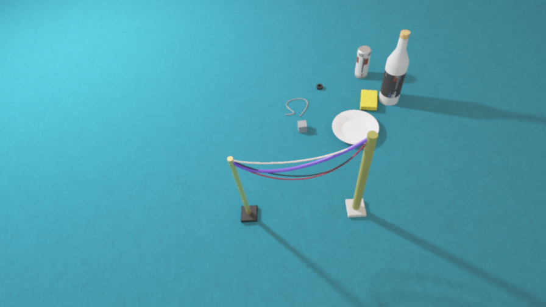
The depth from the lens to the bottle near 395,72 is 1.2 m.
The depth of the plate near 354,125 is 1.2 m.
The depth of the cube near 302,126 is 1.2 m.
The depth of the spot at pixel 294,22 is 1.7 m.
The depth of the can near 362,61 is 1.3 m.
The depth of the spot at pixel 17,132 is 1.4 m.
